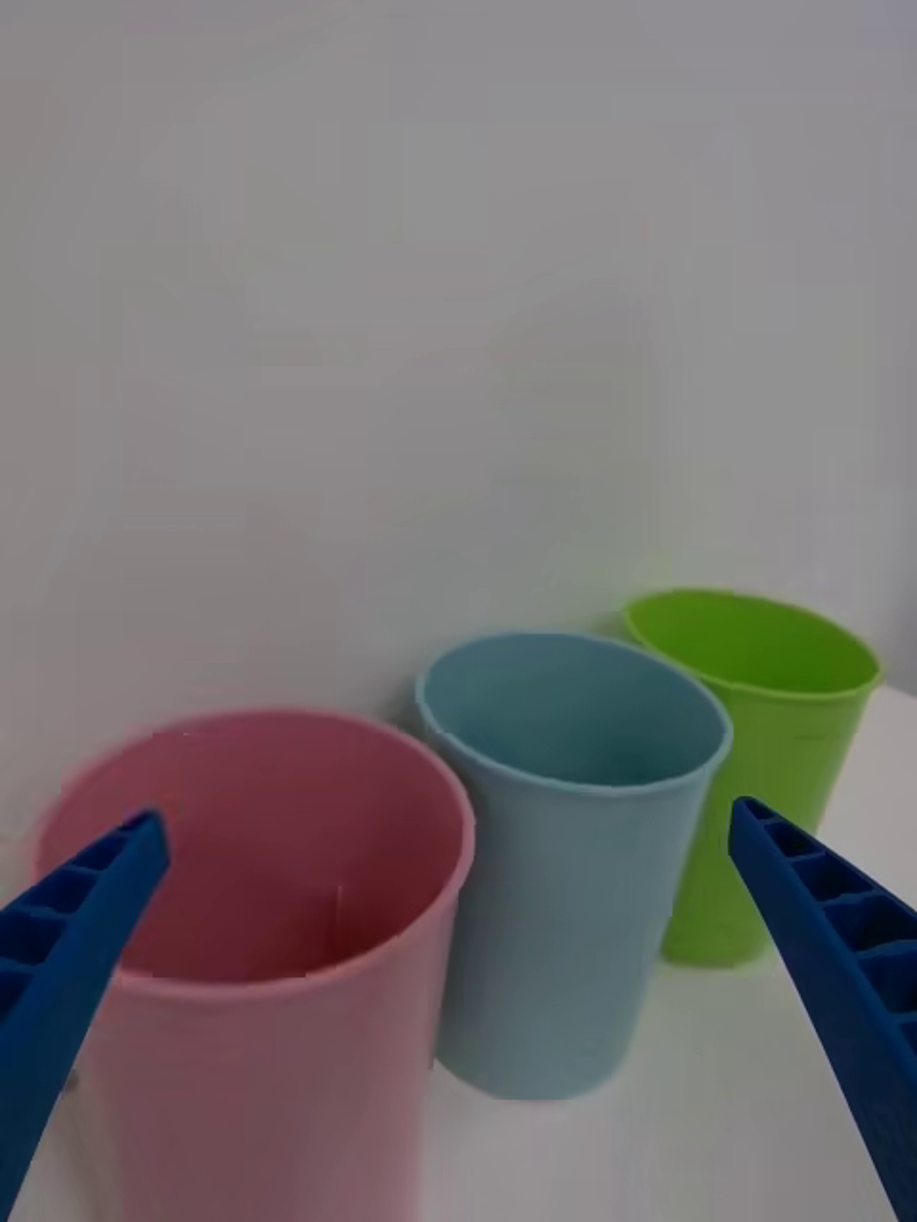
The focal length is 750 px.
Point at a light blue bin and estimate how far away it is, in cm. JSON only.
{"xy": [587, 791], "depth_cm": 32.9}
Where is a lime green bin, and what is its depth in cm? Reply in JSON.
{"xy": [793, 697], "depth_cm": 42.3}
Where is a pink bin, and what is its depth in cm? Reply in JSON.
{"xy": [281, 1012], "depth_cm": 22.8}
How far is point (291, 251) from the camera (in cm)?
32.7
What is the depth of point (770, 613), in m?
0.560
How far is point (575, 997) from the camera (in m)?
0.389
